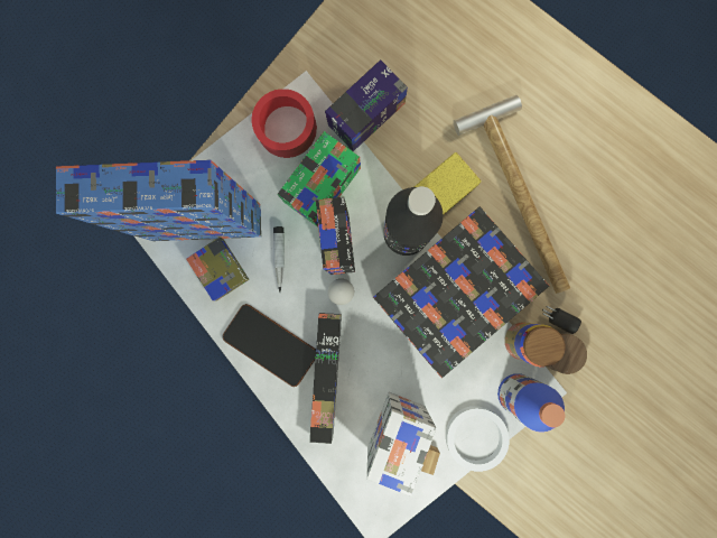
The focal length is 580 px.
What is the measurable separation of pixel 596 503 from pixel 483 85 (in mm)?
704

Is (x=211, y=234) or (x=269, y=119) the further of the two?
(x=269, y=119)

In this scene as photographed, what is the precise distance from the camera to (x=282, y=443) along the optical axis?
179.1 centimetres

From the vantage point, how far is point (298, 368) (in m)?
0.94

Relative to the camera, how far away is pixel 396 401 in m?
0.86

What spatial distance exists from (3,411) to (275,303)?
1.37 m

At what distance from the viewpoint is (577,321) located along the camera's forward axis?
909 mm

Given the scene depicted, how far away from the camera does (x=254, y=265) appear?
95.5 cm

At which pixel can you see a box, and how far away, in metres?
(325, 378), 0.894 metres

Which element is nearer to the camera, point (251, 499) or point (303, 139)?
point (303, 139)

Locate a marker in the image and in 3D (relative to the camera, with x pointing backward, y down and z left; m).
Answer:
(279, 253), at (-0.938, -0.025, 0.128)

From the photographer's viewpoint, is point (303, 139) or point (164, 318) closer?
point (303, 139)

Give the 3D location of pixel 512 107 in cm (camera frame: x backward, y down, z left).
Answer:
(-93.8, -26.3, -25.0)

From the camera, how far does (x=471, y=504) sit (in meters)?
1.76

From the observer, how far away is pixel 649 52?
1.84m

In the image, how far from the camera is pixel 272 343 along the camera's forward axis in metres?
0.94

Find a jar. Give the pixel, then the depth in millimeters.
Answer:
(534, 344), 812 millimeters

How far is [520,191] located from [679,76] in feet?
4.18

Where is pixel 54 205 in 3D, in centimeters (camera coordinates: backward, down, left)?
(-185.5, -20.4, 97.8)

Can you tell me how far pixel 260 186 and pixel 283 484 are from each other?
3.775ft
